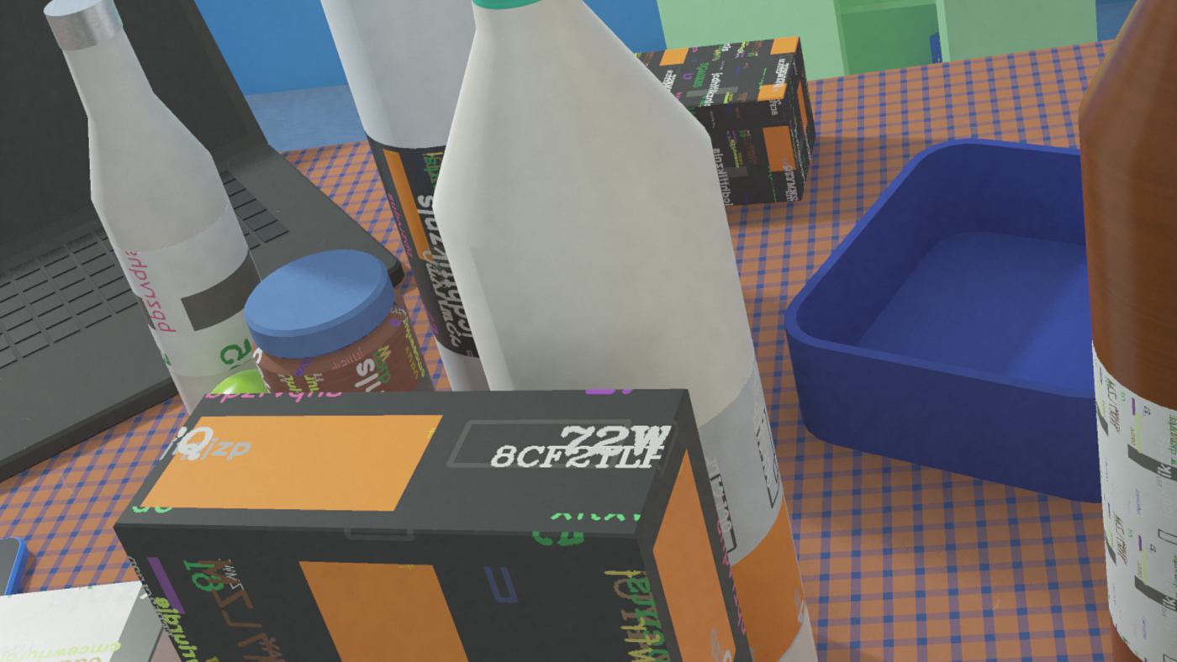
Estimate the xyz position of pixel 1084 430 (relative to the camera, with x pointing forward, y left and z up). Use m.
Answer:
(0.656, -0.195, -0.039)

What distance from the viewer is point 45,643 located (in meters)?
0.634

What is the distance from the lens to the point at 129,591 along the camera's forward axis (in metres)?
0.649

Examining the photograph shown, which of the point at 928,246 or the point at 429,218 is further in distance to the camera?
the point at 928,246

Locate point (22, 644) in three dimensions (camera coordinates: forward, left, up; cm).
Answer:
(63.6, 21.6, -12.0)

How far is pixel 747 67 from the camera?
0.916 m

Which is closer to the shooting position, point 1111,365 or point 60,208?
point 1111,365

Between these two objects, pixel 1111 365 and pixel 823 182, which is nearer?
pixel 1111 365

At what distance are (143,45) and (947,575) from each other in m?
0.669

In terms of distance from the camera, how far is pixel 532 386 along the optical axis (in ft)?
1.682

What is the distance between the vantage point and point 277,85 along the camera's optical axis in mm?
3539

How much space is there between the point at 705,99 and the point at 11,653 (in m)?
0.459

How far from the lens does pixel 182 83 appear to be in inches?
42.95

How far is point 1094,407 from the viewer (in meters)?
0.648

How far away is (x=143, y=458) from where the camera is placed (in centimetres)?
85.4

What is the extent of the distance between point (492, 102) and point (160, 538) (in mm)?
154

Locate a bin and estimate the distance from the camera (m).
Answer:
(964, 299), 0.804 m

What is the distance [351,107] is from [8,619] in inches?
111.14
